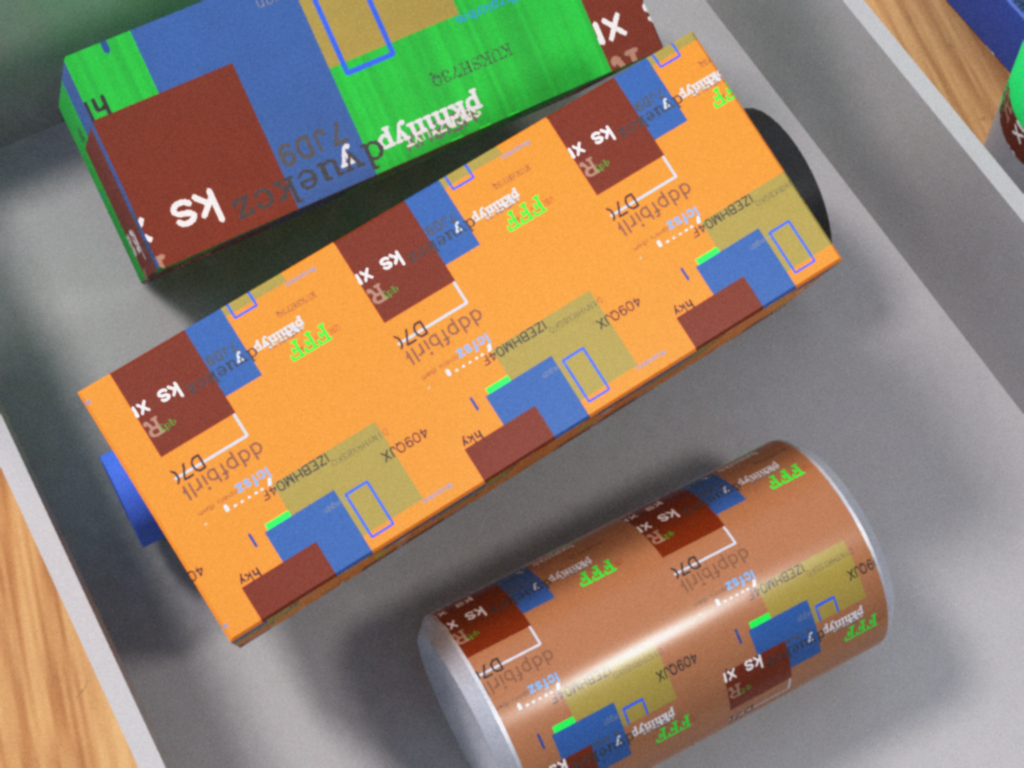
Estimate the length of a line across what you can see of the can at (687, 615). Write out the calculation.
Physical size ≈ 13.0 cm
Endpoints: (454, 733), (869, 524)
Size in the image = √((869 - 454)² + (733 - 524)²) = 465 px
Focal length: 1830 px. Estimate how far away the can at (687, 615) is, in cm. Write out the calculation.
Depth = focal length · physical size / size in the image = 1830 · 13.0 / 465 = 51.2 cm
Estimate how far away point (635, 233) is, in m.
0.479
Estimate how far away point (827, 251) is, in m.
0.484
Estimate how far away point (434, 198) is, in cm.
47.4
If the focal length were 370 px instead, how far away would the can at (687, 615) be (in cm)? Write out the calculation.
Depth = focal length · physical size / size in the image = 370 · 13.0 / 465 = 10.3 cm
